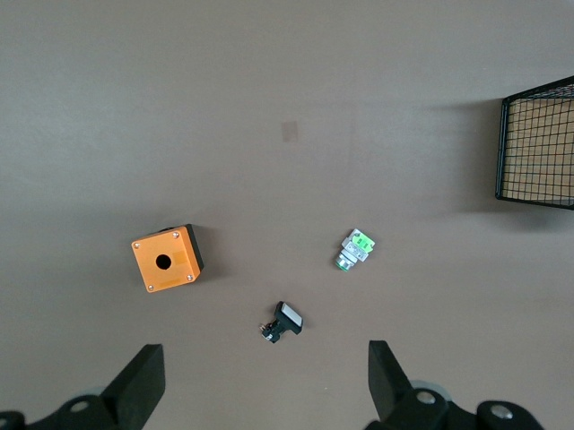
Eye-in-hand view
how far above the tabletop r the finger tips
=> I'd estimate 389 mm.
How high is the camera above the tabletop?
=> The camera is at 542 mm.
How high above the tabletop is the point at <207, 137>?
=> It's 0 mm up.
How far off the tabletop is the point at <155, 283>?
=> It's 64 mm up.
